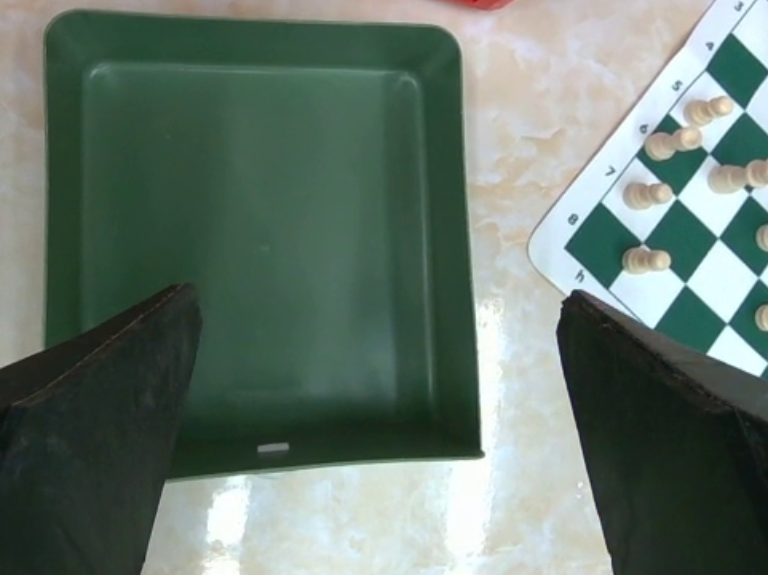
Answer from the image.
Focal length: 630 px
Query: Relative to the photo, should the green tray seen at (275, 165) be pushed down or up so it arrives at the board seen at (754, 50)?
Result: Up.
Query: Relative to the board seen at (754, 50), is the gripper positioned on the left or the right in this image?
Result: Left.
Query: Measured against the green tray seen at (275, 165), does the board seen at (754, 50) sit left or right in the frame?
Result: Right.
